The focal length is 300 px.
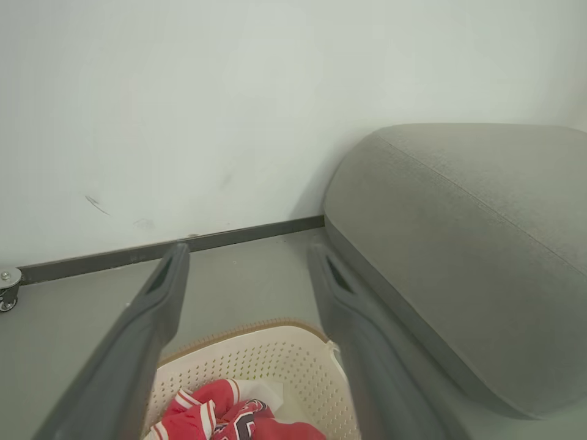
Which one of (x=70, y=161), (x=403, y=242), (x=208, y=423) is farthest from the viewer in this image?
(x=403, y=242)

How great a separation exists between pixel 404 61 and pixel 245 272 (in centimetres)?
58.9

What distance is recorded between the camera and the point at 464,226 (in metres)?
0.511

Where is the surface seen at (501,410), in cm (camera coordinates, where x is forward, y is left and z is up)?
(53.3, -34.0, -31.5)

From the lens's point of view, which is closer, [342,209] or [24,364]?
[24,364]

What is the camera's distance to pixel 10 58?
0.329 metres

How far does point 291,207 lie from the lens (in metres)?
0.812

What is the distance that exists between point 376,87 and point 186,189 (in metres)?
0.468

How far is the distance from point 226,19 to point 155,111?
7.21 inches

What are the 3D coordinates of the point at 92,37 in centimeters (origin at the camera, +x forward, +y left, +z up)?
(36.4, 27.2, 24.9)

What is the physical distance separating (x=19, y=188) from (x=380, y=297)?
74.0cm

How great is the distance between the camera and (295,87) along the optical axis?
578mm

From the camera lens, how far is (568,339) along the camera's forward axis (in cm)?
42.2

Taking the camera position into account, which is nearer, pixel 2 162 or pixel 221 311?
pixel 2 162

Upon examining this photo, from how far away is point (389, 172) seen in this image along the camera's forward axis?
2.012 ft

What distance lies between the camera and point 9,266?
49.7 cm

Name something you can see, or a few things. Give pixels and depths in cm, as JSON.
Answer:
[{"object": "basket", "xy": [243, 358], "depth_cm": 45.4}, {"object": "clothing", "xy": [231, 419], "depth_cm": 38.7}]

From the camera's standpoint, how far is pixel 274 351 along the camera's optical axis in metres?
0.478
